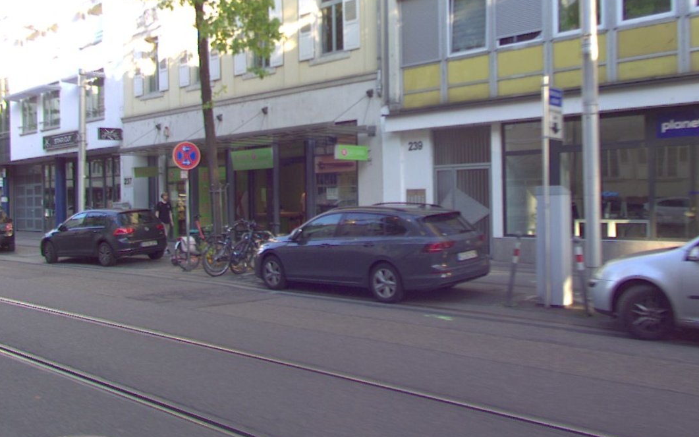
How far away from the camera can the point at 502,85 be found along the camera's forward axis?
14.4 metres

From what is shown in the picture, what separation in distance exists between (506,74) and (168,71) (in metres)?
13.3

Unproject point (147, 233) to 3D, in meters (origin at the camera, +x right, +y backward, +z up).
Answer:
(-5.32, -17.27, -0.38)

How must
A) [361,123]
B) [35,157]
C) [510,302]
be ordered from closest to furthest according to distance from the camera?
[510,302] → [361,123] → [35,157]

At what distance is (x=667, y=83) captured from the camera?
11920 millimetres

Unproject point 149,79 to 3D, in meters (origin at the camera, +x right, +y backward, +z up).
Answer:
(-7.49, -24.44, 5.08)

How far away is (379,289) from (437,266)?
1.09 metres

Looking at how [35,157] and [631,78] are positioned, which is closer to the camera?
[631,78]

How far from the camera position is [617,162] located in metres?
18.5

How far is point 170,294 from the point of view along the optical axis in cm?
1139

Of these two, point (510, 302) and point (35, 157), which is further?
point (35, 157)

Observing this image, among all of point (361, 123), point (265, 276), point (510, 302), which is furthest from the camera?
point (361, 123)

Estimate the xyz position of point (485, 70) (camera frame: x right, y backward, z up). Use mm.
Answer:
(3072, -14687, 3245)

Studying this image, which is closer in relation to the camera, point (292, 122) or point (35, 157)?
point (292, 122)

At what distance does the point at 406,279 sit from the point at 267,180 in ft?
43.2

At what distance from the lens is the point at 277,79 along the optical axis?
63.8 ft

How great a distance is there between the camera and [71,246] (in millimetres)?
17767

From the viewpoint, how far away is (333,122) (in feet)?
51.4

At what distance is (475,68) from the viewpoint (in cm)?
1485

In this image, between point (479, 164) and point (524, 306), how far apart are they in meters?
6.11

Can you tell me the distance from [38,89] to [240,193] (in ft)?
40.2

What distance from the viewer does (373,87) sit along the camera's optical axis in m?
16.8

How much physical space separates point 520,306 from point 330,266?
3141 mm
